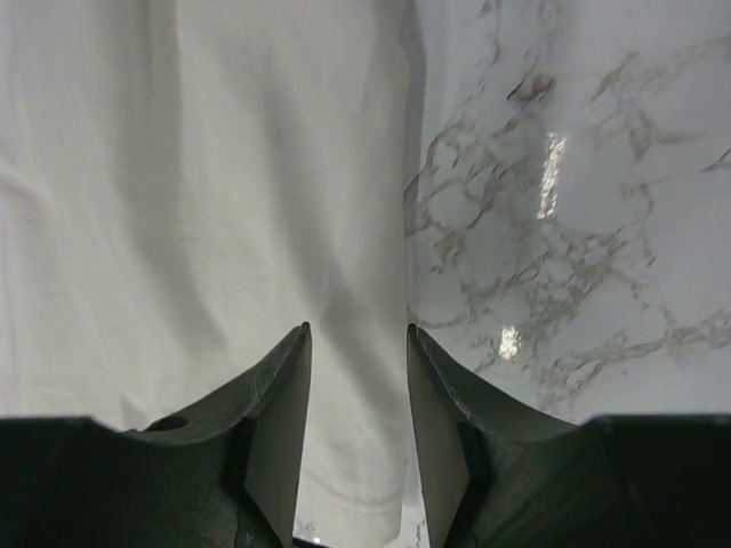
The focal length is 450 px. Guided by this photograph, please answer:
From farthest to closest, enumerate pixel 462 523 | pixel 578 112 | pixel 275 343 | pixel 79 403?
pixel 79 403
pixel 275 343
pixel 578 112
pixel 462 523

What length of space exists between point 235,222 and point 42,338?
0.430 feet

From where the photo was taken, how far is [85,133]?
6.69 inches

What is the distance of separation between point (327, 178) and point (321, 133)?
0.050 ft

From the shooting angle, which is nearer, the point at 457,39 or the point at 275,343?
the point at 457,39

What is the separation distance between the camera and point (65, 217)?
0.615 feet

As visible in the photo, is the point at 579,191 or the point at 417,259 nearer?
the point at 579,191

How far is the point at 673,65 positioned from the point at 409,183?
7.8 centimetres

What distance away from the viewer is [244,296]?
18.1cm

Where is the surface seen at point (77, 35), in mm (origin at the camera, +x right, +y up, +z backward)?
(-101, 85, -156)

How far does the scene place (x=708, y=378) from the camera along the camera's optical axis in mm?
147

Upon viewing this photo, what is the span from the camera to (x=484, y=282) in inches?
6.10

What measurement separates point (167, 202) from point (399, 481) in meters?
0.15

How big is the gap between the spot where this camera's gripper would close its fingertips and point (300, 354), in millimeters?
32

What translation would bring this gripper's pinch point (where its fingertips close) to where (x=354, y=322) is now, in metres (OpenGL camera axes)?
(-0.001, 0.003, -0.021)

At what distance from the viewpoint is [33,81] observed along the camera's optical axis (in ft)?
0.55

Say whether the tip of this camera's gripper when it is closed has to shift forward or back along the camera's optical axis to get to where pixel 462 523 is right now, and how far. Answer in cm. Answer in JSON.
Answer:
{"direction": "back", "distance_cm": 8.0}

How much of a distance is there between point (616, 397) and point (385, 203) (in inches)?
4.24

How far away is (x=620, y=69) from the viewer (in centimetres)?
12.1

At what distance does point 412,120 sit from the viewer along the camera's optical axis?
0.461 feet

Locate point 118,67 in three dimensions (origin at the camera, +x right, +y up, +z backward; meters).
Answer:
(-0.088, 0.074, -0.158)

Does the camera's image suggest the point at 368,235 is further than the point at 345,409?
No

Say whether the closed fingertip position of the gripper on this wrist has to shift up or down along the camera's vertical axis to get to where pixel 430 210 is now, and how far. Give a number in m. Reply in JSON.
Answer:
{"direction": "up", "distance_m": 0.042}

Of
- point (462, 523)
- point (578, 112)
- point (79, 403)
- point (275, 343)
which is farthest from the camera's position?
point (79, 403)

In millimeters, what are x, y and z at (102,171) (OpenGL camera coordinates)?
(-102, 41, -174)

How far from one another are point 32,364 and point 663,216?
0.929 feet

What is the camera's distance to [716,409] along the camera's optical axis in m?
0.15
